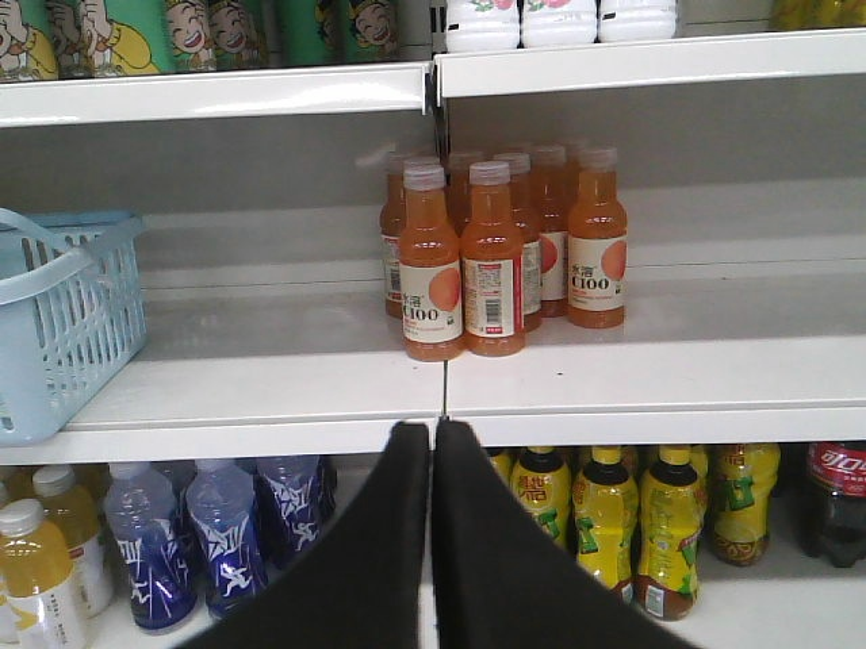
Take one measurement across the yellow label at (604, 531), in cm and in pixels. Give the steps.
Physical size ≈ 5.6 cm
Opposite edges: (577, 529), (632, 533)
Apparent size = √((632 - 577)² + (533 - 529)²) = 55 px
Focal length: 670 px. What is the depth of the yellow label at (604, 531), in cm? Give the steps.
Depth = focal length · physical size / apparent size = 670 · 5.6 / 55 = 68.2 cm
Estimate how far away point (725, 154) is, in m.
0.841
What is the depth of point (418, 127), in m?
0.845
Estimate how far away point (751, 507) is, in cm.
76.2
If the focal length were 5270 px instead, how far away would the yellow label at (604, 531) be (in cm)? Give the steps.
Depth = focal length · physical size / apparent size = 5270 · 5.6 / 55 = 536.6 cm
